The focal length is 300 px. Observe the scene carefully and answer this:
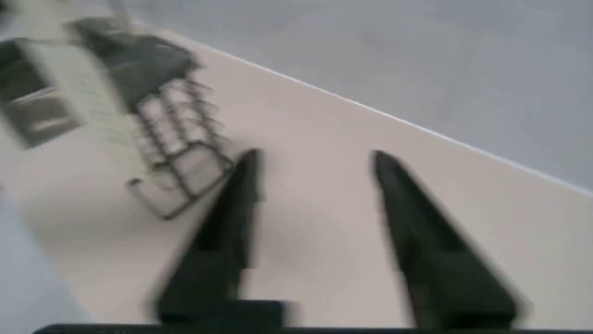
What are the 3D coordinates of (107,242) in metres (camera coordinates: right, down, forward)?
(-0.280, 0.116, 0.461)

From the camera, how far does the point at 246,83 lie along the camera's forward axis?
805mm

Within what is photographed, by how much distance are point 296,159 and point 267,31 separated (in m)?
0.315

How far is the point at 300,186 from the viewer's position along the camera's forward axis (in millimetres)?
534

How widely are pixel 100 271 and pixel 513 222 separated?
1.999ft

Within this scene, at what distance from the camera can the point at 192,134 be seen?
2.151 feet

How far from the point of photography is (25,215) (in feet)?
1.668

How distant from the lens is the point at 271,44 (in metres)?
0.704

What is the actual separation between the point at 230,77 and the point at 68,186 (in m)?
0.456

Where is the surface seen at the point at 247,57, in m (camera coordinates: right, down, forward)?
(-0.117, -0.275, 0.779)

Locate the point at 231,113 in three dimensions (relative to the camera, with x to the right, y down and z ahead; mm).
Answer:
(-146, -122, 713)

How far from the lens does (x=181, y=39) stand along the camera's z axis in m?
0.913

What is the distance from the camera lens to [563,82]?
15.80 inches

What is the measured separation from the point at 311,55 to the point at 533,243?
1.670 feet

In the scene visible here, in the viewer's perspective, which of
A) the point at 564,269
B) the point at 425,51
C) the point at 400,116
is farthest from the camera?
the point at 400,116

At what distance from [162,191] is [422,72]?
0.492m

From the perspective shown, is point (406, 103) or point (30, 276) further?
point (406, 103)

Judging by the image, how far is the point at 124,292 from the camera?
1.318 feet

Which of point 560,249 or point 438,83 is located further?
point 438,83

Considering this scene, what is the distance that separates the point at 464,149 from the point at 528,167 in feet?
0.325

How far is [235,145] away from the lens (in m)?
0.624

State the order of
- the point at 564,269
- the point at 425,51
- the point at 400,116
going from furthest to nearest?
the point at 400,116
the point at 425,51
the point at 564,269

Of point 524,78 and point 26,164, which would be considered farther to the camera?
point 26,164
